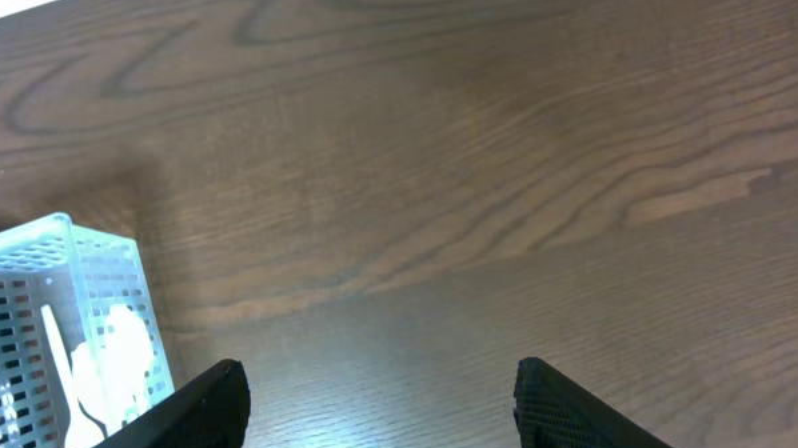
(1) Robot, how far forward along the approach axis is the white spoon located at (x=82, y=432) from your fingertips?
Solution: 19.3 centimetres
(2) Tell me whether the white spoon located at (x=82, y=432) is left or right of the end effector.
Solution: Left
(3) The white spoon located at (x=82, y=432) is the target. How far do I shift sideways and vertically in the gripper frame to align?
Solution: Left by 25.4 centimetres and down by 23.8 centimetres
